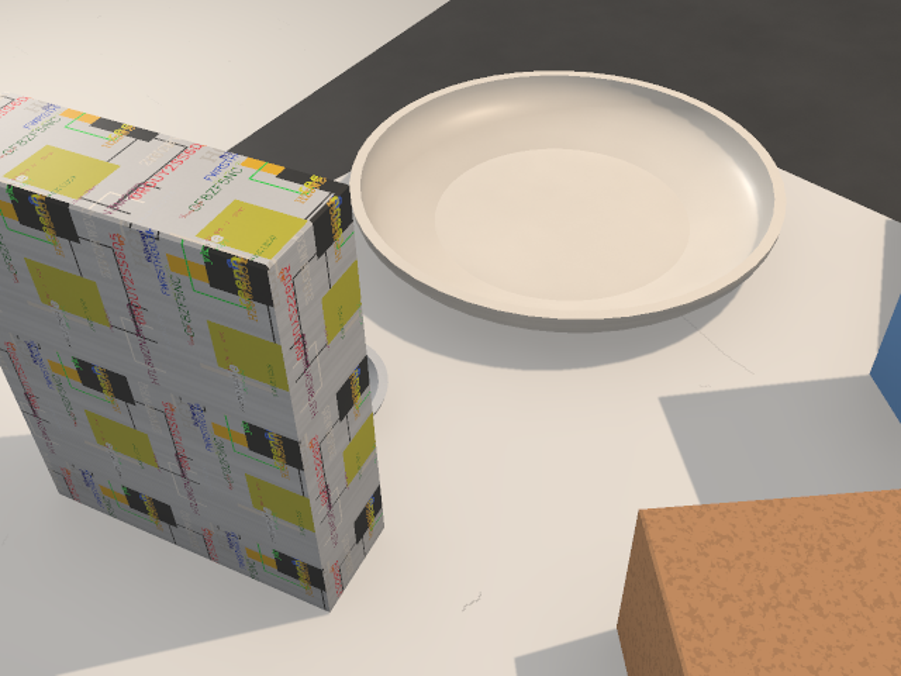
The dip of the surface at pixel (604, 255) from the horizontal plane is 0 deg.
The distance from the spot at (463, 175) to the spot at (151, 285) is 26.0 cm.
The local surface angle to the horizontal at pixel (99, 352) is 90 deg.
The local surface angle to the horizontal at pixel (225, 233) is 0 deg.
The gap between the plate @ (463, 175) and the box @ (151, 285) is 8.9 cm.
